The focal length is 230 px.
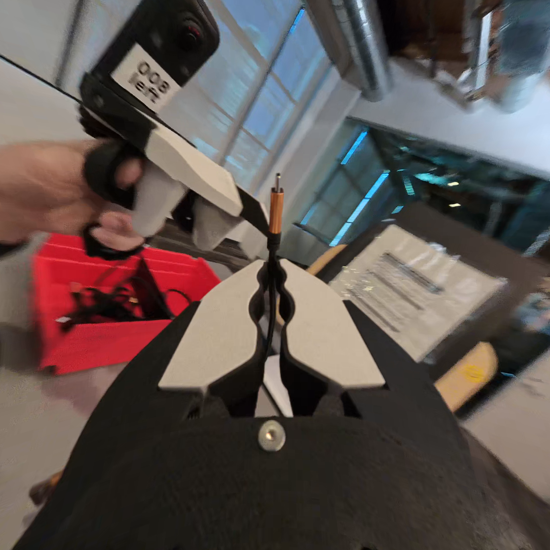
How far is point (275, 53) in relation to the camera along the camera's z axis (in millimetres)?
2584

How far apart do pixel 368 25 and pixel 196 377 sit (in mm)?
3307

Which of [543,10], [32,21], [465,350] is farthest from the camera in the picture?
[32,21]

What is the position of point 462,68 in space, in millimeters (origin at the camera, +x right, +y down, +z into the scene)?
(1945, -2144, 2394)

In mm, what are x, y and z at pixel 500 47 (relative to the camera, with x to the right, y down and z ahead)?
(1625, -1635, 1662)

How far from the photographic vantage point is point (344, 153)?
164.63 inches

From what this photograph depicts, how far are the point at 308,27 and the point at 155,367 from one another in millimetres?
3824

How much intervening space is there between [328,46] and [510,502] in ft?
16.867

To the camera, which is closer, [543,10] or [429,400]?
[429,400]

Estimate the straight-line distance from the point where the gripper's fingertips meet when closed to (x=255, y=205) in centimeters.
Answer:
4.2

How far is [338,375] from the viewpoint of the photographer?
0.067 metres

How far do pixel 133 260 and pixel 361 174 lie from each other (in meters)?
5.222

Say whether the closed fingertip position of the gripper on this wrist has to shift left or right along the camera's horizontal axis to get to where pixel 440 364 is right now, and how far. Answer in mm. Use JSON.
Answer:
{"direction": "right", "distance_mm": 263}

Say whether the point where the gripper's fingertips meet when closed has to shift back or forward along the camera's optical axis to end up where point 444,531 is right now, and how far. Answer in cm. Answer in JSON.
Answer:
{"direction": "back", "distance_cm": 10.7}

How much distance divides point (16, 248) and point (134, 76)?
157mm

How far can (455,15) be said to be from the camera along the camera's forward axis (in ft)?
7.698

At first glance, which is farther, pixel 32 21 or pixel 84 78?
pixel 32 21

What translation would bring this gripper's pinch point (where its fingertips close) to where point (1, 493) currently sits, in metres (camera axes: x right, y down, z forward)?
(-0.241, 0.200, 0.059)

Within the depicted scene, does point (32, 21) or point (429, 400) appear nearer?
point (429, 400)

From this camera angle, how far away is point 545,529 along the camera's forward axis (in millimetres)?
2089

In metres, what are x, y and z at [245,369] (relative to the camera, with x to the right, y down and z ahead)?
(-0.009, 0.028, 0.069)

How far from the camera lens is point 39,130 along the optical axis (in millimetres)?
1887

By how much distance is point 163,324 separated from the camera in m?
0.342

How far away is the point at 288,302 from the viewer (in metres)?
0.096

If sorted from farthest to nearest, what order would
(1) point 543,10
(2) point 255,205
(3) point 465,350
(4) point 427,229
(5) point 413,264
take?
(1) point 543,10
(4) point 427,229
(5) point 413,264
(3) point 465,350
(2) point 255,205

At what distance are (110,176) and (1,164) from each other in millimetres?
76

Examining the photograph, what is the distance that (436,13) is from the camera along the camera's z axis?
242.8 centimetres
